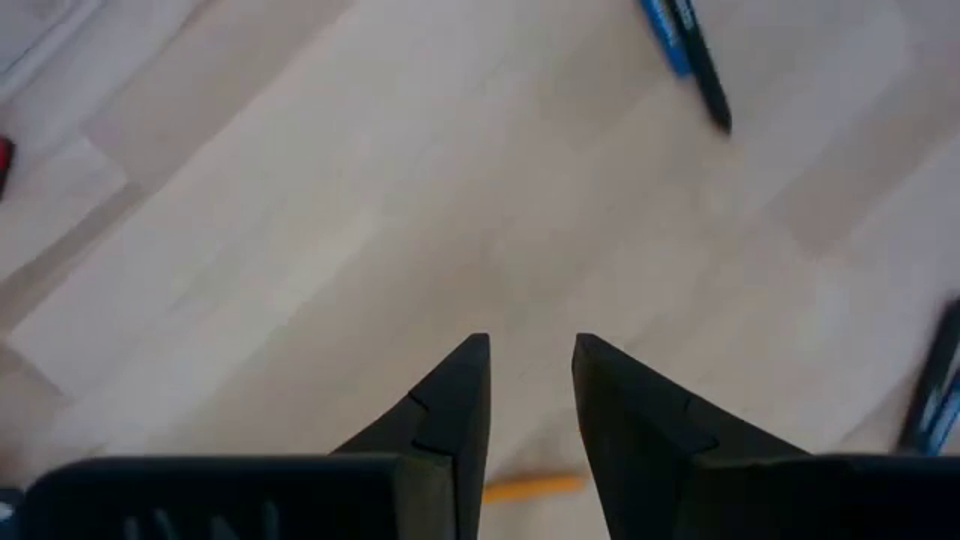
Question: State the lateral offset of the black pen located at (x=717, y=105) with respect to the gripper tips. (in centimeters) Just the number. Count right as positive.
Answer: 11.8

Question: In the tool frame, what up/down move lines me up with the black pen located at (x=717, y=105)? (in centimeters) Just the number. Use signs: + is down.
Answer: -5.2

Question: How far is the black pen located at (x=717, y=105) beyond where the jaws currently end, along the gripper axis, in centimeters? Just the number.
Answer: 18.6

